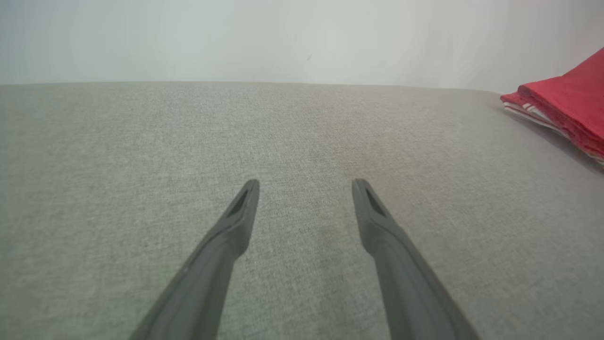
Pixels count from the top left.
Prompt: Could you check which is nearer to the camera, the spot at pixel (306, 211) or the spot at pixel (200, 64)?
Response: The spot at pixel (306, 211) is closer.

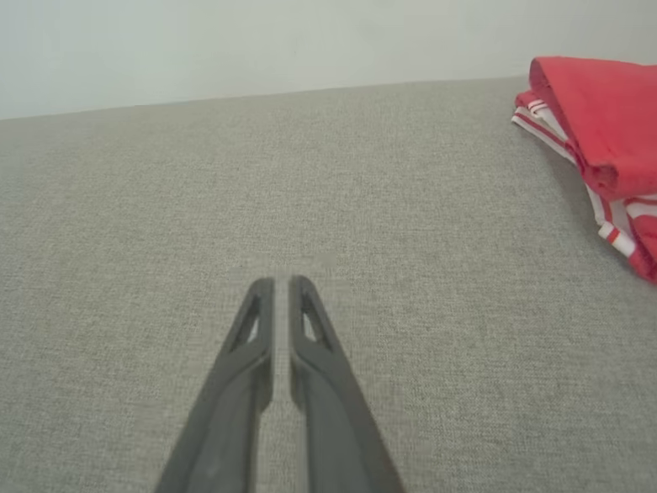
Prompt: Could you check which is nearer to the camera, the spot at pixel (543, 344) or the spot at pixel (382, 13)?
Response: The spot at pixel (543, 344) is closer.

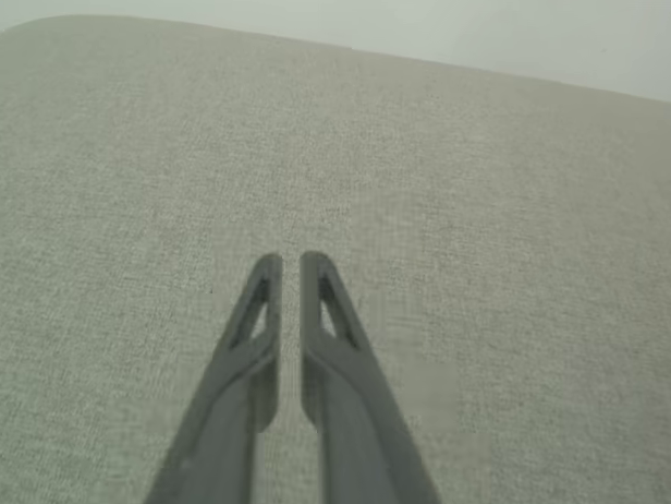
Prompt: Could you check which is nearer to the camera, the spot at pixel (537, 134) or the spot at pixel (125, 479)?
Response: The spot at pixel (125, 479) is closer.

